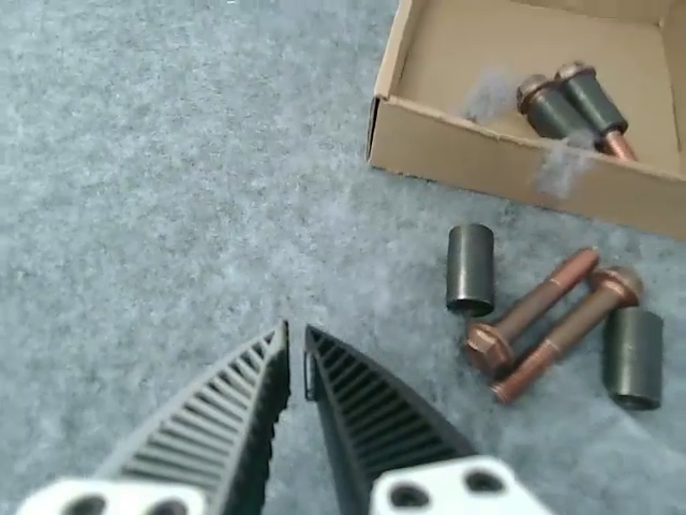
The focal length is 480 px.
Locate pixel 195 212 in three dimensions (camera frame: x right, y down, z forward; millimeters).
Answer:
(-64, -22, 211)

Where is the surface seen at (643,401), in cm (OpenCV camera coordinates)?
(11.4, 5.2, 18.3)

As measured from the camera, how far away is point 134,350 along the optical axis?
0.183 metres

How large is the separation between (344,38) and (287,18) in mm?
37

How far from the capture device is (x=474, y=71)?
0.935 ft

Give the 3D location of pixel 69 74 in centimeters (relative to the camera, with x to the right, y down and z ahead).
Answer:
(-14.1, -9.7, 25.0)

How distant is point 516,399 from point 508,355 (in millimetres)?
18

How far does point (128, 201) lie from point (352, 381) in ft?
0.506

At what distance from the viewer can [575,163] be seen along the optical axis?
20.1 cm

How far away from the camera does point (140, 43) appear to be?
0.878ft

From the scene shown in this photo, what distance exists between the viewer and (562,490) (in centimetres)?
16.8

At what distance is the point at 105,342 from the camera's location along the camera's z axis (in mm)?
184

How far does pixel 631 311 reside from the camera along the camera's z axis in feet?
0.611

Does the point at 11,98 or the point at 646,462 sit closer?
the point at 646,462

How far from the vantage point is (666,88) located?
284mm

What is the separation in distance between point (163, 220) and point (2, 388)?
0.086 metres

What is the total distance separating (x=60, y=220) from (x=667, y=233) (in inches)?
10.66

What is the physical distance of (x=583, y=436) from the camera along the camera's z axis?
178mm

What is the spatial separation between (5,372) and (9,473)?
3.6 cm

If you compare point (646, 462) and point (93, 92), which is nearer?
point (646, 462)
